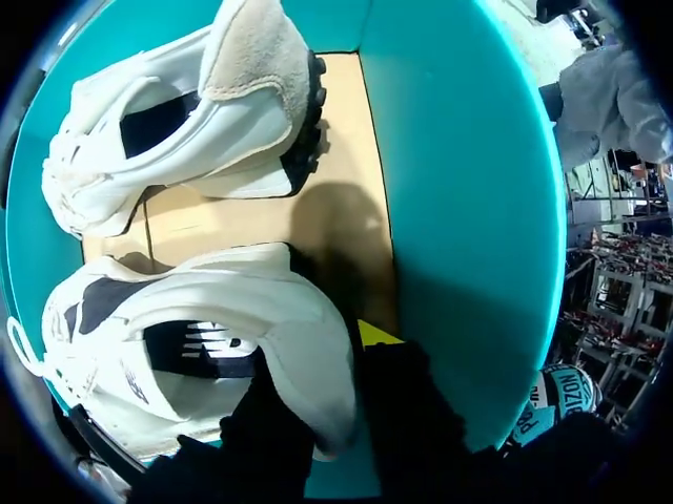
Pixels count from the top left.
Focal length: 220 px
Order the surface at column 359, row 151 and the surface at column 444, row 165 by distance to the camera: which is closest?

surface at column 444, row 165

Compare the depth of the surface at column 226, row 208 and the surface at column 450, row 294; which is closer to the camera?

surface at column 450, row 294

Note to self: check how much farther the surface at column 376, row 173 is from the camera than the surface at column 242, row 323. [m] No need to be exact. Digits only.

0.09

What's the z-distance of the surface at column 325, row 119 from the camera (m)? No need to be exact. Digits only.

0.15

Between the surface at column 376, row 173 and the surface at column 450, row 294, what's the distance (m)? No need to be exact. Digits only.

0.11

